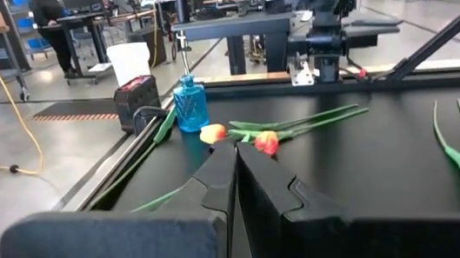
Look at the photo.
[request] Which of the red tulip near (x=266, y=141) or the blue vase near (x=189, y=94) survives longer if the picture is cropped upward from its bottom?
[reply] the blue vase
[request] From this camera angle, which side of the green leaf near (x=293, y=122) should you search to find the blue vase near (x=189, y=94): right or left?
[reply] left
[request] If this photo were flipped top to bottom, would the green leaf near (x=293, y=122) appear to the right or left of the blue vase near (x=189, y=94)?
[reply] right
